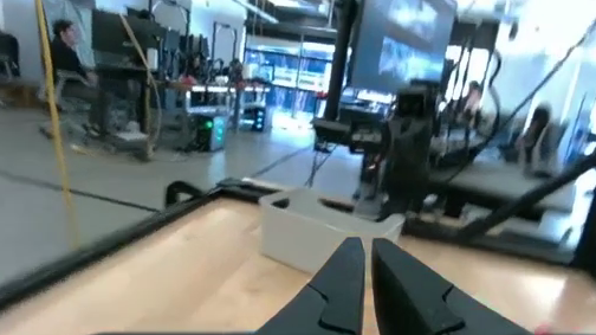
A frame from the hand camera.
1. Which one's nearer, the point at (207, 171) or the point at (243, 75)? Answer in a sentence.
Measured from the camera, the closer of the point at (207, 171) and the point at (243, 75) is the point at (207, 171).
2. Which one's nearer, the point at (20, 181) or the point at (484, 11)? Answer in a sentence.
Measured from the camera, the closer of the point at (20, 181) and the point at (484, 11) is the point at (20, 181).
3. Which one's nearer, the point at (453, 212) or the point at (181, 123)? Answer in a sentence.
Measured from the camera, the closer of the point at (453, 212) and the point at (181, 123) is the point at (453, 212).
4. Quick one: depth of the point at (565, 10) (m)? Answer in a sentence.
Measured from the camera, the point at (565, 10) is 4.18 meters away.
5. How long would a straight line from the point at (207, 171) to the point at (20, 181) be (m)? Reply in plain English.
Straight-line distance, the point at (207, 171) to the point at (20, 181): 1.52 meters.
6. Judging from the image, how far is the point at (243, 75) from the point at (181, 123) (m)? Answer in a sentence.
A string stretched from the point at (243, 75) to the point at (181, 123) would measure 1.03 meters.
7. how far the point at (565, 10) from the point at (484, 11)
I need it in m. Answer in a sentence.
The distance separating the point at (565, 10) and the point at (484, 11) is roughly 0.89 meters.
